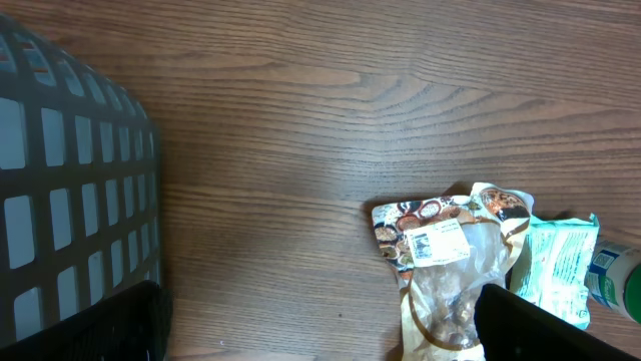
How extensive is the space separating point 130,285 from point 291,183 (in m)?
0.16

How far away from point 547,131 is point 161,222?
39.3cm

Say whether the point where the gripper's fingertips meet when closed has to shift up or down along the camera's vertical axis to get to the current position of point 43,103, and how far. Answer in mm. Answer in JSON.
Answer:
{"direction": "up", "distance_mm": 68}

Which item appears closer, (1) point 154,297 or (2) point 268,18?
(1) point 154,297

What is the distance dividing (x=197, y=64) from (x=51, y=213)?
7.90 inches

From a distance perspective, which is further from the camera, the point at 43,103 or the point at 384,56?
the point at 384,56

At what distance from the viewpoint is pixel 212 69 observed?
0.30 meters

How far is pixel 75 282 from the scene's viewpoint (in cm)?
15.9

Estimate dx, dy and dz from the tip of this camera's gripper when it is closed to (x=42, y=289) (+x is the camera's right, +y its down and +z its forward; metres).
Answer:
(-0.117, 0.012, 0.041)

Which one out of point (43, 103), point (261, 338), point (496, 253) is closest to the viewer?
point (43, 103)

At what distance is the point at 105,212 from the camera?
0.19 metres

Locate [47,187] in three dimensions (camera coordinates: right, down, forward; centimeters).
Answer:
(-12.1, 0.2, 14.1)

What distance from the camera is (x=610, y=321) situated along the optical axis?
13.70 inches

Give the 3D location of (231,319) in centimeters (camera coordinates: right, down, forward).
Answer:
(-9.1, 13.8, 32.5)

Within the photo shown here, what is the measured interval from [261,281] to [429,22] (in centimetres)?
30.0

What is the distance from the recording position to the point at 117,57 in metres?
0.30

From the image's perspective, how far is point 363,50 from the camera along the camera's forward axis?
30.9 cm

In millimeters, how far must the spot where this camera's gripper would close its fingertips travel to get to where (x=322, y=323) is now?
259

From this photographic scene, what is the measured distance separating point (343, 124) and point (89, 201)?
8.36 inches

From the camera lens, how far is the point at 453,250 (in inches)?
11.32

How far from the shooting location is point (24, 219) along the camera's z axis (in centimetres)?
12.7

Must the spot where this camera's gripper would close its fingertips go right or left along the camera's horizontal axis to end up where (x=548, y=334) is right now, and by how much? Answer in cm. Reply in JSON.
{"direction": "right", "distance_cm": 4.7}

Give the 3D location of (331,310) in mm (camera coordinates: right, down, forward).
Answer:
(9, 130, 329)

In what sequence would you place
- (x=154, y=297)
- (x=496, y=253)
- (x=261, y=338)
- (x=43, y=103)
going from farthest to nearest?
(x=261, y=338) > (x=496, y=253) > (x=43, y=103) > (x=154, y=297)

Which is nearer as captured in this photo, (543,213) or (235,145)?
(235,145)

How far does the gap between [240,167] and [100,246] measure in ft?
0.48

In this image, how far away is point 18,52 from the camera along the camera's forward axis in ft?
0.44
